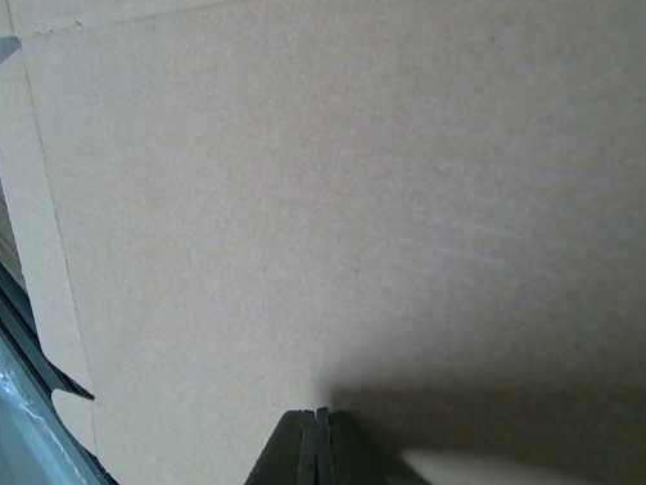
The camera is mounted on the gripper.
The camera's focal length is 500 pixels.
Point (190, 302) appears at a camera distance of 4.8 inches.
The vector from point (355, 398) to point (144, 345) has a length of 3.3 inches.
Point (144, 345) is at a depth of 5.8 inches.
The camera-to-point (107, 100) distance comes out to 4.9 inches.
